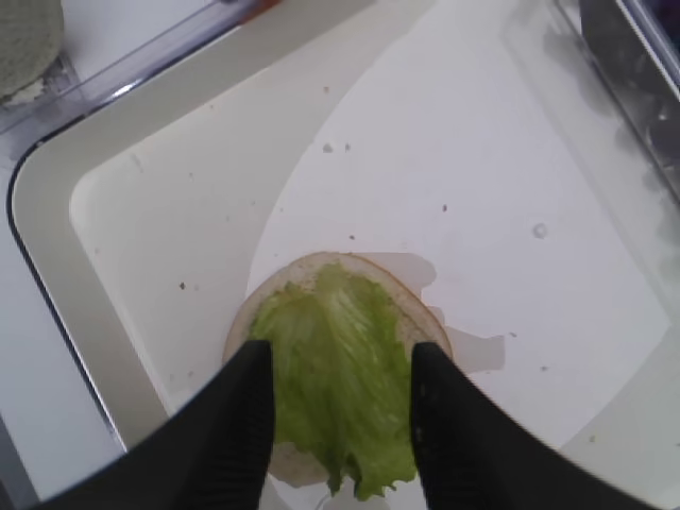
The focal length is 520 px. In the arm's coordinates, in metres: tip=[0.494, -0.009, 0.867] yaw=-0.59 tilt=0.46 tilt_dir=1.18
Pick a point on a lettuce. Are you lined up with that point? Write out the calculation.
Lettuce: at (338, 395)
Spot straight below the gripper: (357, 321)
Error right in the image ≈ -0.006 m
Error up in the image ≈ -0.026 m
Image right, in the arm's axes = (cos(yaw), sin(yaw)) = (cos(-0.59), sin(-0.59)) = (0.831, -0.556)
Image up, in the arm's axes = (-sin(yaw), cos(yaw)) = (0.556, 0.831)
Move = error right · image right + error up · image up = -0.006 · (0.831, -0.556) + (-0.026) · (0.556, 0.831) = (-0.019, -0.018) m
New position = tip + move = (0.494, -0.009) + (-0.019, -0.018) = (0.475, -0.027) m
Distance to move = √((-0.019)² + (-0.018)²) = 0.026 m
Lined up (within 0.02 m)? 0.026 ≥ 0.02, so no
